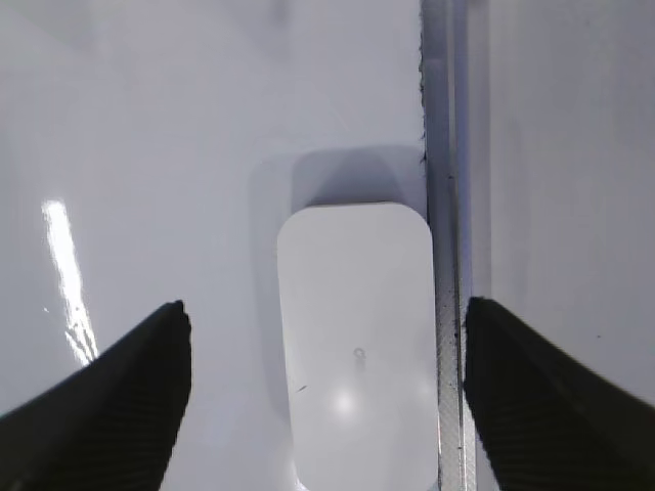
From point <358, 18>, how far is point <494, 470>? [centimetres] 16.9
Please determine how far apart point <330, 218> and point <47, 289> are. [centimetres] 14.5
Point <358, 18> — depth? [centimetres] 20.4
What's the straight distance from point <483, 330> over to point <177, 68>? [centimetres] 17.1
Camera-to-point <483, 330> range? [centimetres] 10.5
